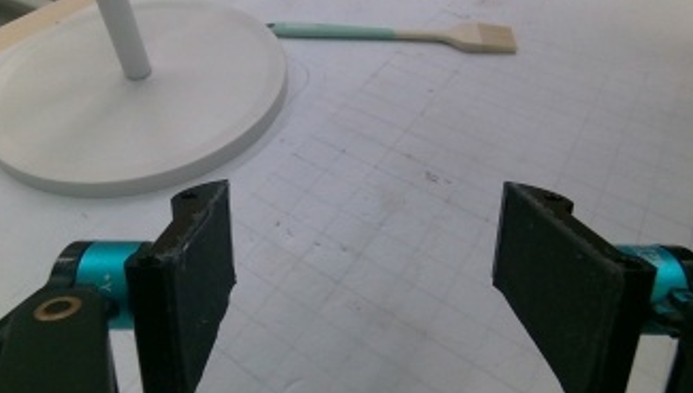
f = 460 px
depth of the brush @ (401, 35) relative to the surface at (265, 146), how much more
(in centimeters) ~8 cm.
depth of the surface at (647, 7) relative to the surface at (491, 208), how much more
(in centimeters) ~15 cm.
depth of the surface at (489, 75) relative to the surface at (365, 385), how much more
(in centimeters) ~15 cm.
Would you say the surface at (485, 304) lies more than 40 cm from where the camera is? No.
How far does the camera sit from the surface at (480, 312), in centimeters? ~22 cm.
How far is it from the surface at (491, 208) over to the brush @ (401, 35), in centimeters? ~17 cm.
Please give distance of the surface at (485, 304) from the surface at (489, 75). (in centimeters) ~19 cm.
